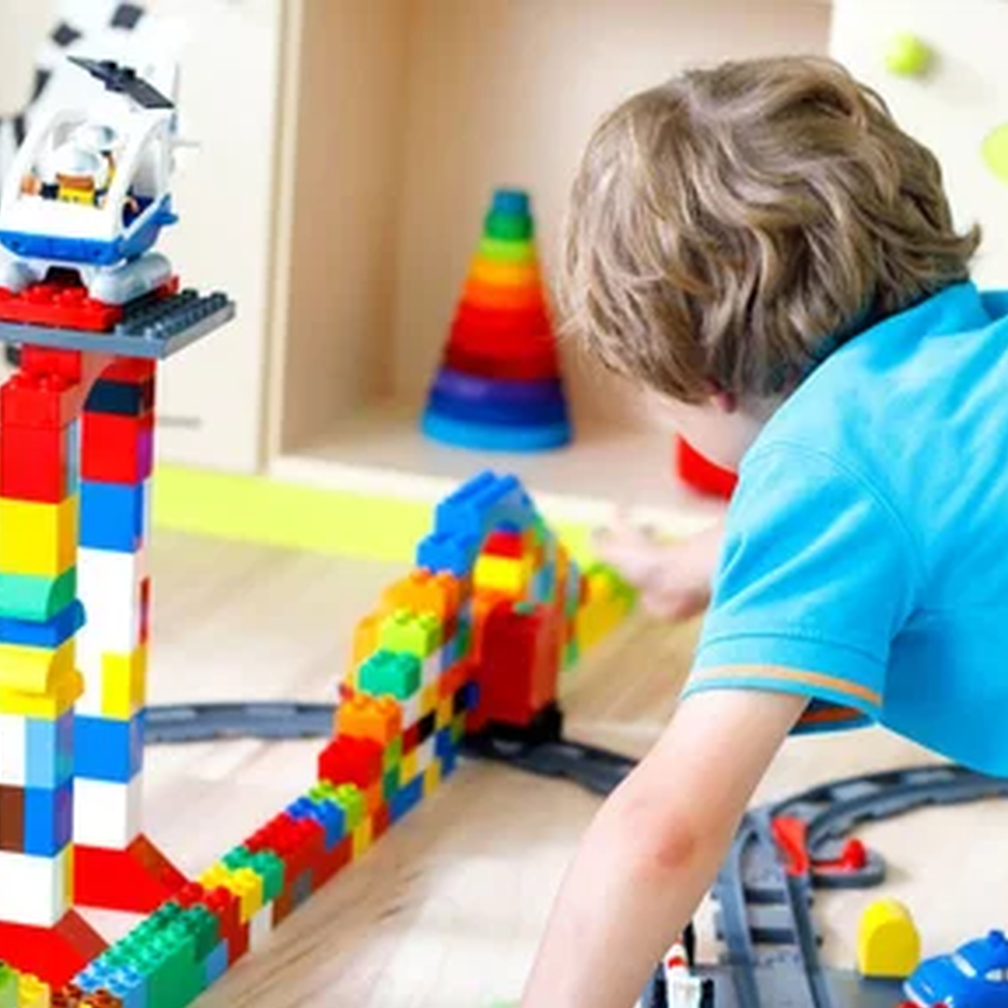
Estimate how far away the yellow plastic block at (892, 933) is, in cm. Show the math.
Edges: (889, 897), (890, 979)
True span ≈ 4.1 cm
Span in pixels = √((890 − 889)² + (979 − 897)²) = 82 px
Focal length ≈ 2650 px
Distance = focal length × true span ÷ span in pixels = 2650 × 4.1 ÷ 82 = 132.5 cm
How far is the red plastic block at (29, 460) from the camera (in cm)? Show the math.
Edges: (53, 429), (52, 503)
True span ≈ 3.0 cm
Span in pixels = √((53 − 52)² + (503 − 429)²) = 74 px
Distance = focal length × true span ÷ span in pixels = 2650 × 3.0 ÷ 74 = 107.4 cm
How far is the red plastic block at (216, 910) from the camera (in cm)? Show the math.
Edges: (182, 888), (242, 933)
True span ≈ 3.5 cm
Span in pixels = √((242 − 182)² + (933 − 888)²) = 75 px
Distance = focal length × true span ÷ span in pixels = 2650 × 3.5 ÷ 75 = 123.7 cm
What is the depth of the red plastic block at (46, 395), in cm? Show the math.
Edges: (0, 390), (86, 390)
True span ≈ 3.5 cm
Span in pixels = 86 − 0 = 86 px
Distance = focal length × true span ÷ span in pixels = 2650 × 3.5 ÷ 86 = 107.8 cm
